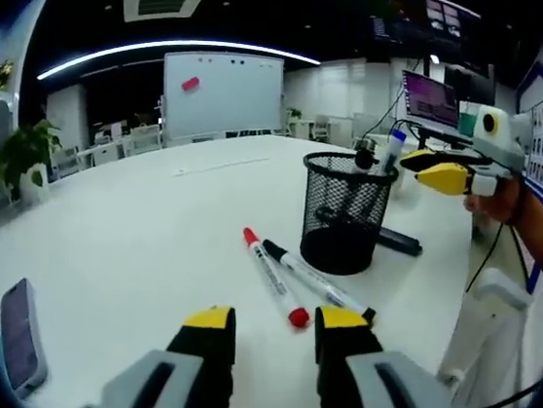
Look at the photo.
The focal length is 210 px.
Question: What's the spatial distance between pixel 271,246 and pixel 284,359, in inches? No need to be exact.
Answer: It comes to 5 inches.

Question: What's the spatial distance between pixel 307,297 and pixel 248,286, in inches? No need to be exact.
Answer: It comes to 2 inches.

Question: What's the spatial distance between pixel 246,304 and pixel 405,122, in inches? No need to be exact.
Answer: It comes to 33 inches.

